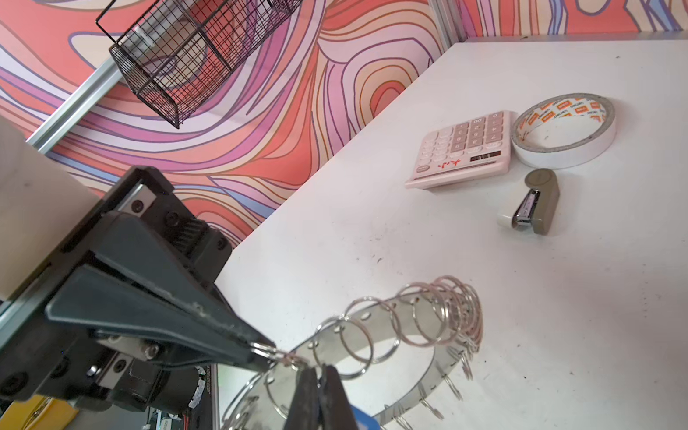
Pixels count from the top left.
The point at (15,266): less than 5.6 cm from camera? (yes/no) No
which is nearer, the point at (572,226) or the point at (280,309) Looks like the point at (572,226).
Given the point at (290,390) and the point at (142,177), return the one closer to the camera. The point at (290,390).
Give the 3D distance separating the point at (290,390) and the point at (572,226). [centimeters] I get 31 cm.
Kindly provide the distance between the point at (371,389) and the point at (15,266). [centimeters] 30 cm or so.
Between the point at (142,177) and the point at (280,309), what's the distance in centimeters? About 34 cm, straight-line.
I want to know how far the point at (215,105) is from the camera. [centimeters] It's 56 cm away.
